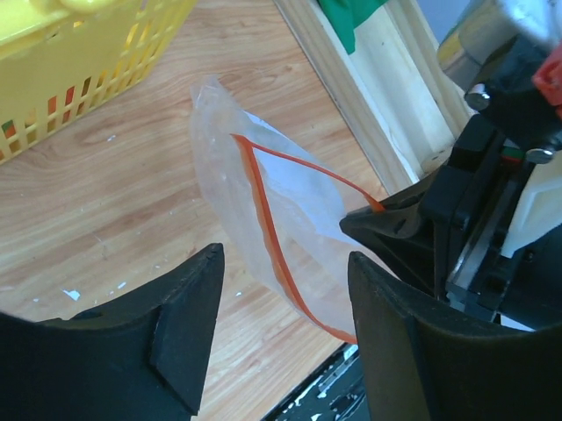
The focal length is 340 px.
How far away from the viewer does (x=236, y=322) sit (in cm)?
39.2

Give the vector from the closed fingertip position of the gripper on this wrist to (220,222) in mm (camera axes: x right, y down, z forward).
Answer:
(-76, -8, 251)

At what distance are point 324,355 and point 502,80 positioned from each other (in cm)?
42.6

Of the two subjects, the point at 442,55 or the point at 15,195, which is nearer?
the point at 442,55

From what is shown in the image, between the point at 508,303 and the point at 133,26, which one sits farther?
the point at 133,26

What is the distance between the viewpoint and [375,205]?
202 millimetres

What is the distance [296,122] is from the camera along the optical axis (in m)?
0.478

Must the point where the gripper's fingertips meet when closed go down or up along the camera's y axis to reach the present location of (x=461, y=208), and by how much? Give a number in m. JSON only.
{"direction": "up", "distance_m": 0.020}

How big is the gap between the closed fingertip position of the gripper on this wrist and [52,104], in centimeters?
22.6

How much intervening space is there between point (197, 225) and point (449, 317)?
1.109ft

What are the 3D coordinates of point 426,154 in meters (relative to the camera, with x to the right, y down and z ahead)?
(0.246, -0.103, 0.600)

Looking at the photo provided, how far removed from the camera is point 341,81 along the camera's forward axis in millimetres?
487

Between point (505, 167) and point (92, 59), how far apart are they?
251mm

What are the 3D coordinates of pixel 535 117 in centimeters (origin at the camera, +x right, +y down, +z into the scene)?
(5.8, -2.3, 7.9)

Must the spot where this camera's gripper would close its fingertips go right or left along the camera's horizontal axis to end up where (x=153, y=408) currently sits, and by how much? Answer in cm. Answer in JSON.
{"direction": "left", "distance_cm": 3.0}

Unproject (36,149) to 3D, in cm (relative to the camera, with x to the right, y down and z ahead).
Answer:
(-23.7, -6.1, 32.1)

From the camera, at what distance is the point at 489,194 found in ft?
0.395

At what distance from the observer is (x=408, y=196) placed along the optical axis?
0.582 ft

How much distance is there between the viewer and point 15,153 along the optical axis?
295 millimetres

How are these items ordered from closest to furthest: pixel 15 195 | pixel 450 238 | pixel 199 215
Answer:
1. pixel 450 238
2. pixel 15 195
3. pixel 199 215

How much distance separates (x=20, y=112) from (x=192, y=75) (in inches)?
8.60

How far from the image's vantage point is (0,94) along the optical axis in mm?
187

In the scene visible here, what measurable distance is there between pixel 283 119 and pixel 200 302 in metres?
0.390

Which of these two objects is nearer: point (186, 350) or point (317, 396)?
point (186, 350)

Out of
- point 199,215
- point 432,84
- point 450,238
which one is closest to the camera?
point 450,238

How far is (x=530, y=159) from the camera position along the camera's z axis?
90 mm

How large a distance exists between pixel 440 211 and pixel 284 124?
37.4 cm
